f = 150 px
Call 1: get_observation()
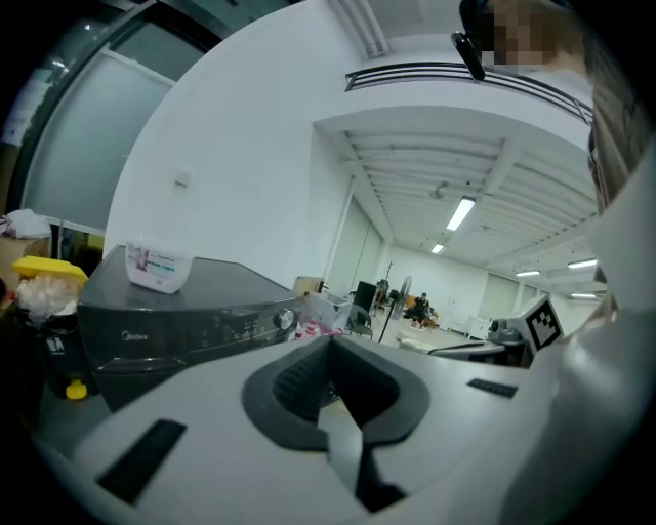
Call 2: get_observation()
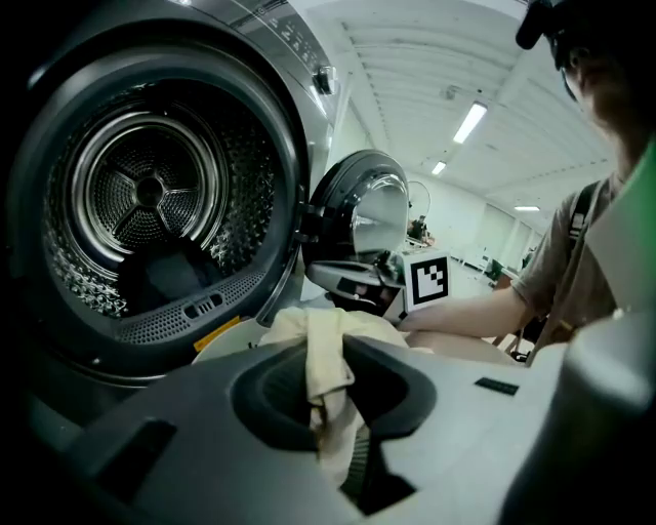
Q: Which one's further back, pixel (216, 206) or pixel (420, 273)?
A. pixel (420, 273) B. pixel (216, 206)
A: B
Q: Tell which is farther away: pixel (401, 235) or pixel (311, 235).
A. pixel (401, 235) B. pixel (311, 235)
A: A
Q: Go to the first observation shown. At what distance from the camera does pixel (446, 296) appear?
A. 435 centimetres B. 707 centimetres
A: A
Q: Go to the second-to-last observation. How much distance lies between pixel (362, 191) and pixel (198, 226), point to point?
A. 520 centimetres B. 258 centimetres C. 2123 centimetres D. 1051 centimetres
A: B
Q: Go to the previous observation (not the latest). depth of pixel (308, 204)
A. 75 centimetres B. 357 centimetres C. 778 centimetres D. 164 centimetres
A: D
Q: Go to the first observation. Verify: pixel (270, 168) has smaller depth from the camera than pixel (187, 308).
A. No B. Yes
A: A
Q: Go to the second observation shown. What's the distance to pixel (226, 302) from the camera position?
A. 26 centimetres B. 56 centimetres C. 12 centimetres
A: A
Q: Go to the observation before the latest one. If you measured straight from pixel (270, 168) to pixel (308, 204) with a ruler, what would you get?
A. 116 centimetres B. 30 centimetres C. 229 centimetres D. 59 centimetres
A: D
